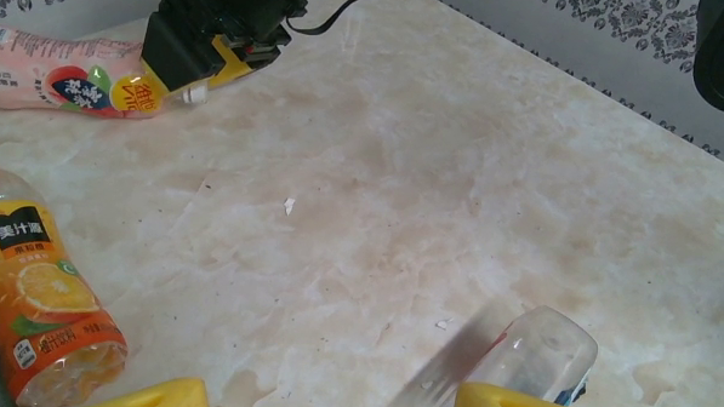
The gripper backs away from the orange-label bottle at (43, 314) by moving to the right.
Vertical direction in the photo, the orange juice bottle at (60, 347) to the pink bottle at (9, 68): up.
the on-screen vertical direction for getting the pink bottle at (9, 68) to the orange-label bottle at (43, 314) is down
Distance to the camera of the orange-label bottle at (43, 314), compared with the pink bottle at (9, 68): closer.
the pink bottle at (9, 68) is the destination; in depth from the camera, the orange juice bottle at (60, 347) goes farther
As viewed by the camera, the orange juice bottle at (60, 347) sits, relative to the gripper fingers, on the left.
